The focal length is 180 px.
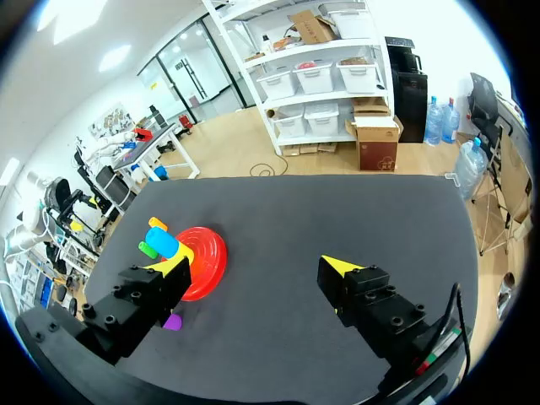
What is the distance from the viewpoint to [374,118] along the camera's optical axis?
108.7cm

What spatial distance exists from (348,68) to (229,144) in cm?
191.5

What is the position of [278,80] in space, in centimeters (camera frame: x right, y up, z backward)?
(14.8, 97.7, -125.7)

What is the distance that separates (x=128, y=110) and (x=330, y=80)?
504.1cm

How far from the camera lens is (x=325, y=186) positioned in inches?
14.57

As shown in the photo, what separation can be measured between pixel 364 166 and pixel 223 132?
237.5cm

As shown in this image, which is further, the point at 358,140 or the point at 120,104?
the point at 120,104

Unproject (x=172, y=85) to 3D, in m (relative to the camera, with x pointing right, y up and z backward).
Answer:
(-2.353, 3.003, -3.675)

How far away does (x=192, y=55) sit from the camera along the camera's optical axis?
3135mm

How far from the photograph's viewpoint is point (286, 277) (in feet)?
0.897

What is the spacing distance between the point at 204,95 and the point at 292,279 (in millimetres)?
4796

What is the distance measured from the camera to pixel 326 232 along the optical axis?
0.300 m

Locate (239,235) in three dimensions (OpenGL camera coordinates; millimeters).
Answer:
(-44, -81, -369)

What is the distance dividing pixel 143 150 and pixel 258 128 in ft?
5.337

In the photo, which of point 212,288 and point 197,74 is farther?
point 197,74

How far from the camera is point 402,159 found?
3.914 feet

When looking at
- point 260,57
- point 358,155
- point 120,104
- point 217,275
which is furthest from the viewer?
point 120,104

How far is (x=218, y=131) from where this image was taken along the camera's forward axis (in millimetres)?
3084

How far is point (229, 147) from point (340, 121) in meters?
1.516

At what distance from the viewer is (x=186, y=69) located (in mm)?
3360

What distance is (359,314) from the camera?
5.5 cm

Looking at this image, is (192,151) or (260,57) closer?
(260,57)

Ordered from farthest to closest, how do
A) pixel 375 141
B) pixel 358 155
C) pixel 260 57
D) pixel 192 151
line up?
pixel 192 151
pixel 358 155
pixel 375 141
pixel 260 57
